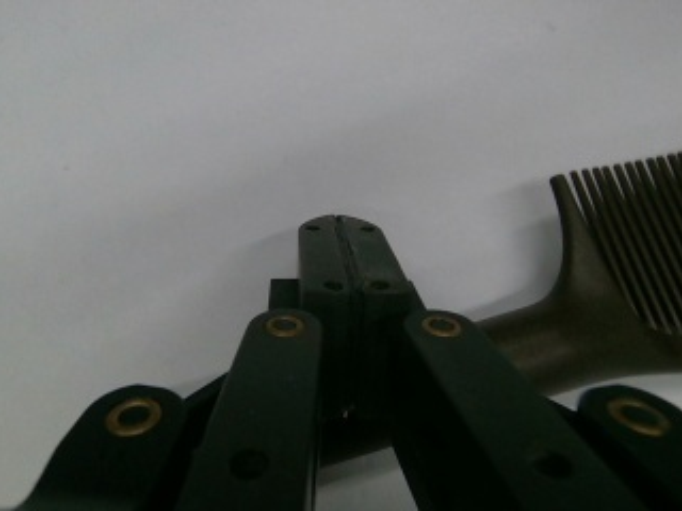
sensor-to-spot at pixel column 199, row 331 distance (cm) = 10.0
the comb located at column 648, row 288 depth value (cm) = 9.2
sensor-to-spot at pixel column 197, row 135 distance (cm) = 11.4
